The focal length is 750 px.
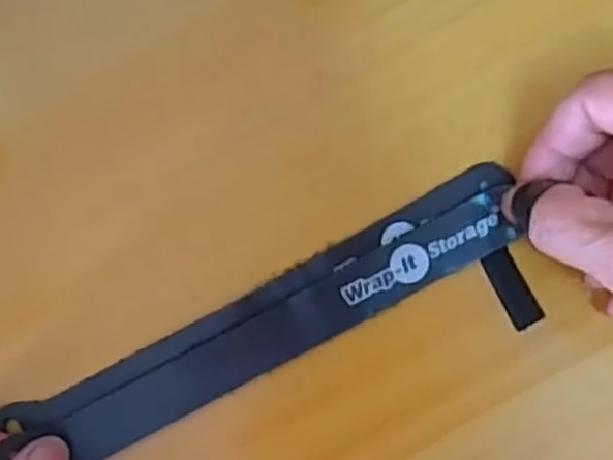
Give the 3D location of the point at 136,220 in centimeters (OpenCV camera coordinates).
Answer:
(-5.9, -0.2, 26.0)

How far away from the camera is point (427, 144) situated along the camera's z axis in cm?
26.7

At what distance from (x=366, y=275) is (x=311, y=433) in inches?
2.26

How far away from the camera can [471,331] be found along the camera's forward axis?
25.7cm

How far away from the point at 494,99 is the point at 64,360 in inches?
6.73

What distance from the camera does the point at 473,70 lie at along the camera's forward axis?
0.268m

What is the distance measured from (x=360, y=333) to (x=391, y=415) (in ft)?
0.100

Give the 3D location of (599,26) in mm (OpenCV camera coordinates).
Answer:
(96, -65, 271)

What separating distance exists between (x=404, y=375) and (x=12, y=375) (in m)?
0.138

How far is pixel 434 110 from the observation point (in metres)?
0.268

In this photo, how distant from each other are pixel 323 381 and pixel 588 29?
0.481ft

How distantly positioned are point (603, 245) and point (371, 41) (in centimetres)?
10.8

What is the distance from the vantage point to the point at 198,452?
0.820 ft

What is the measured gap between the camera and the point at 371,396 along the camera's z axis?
0.835 feet

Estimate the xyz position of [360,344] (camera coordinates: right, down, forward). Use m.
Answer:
(0.018, 0.040, 0.255)

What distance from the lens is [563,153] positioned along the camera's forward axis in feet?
0.791

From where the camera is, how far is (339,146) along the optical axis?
0.269 meters

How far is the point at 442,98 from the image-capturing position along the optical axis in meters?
0.268
